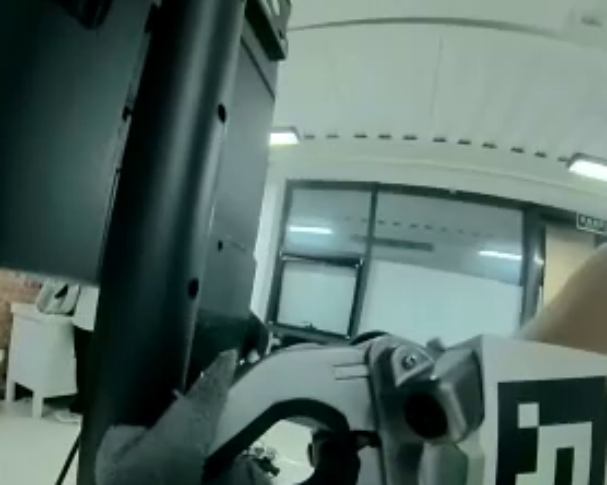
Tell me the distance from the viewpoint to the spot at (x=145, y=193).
Approximately 137 mm.
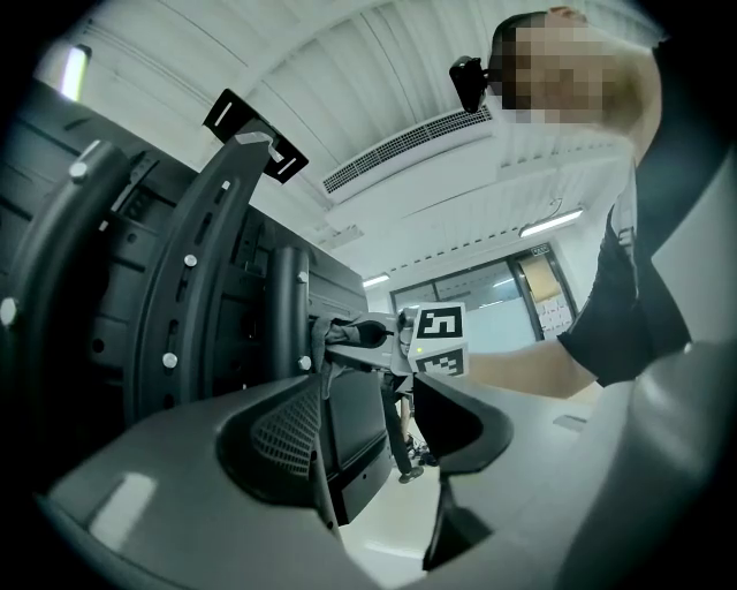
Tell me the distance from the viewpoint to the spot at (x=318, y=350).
Approximately 221 mm.
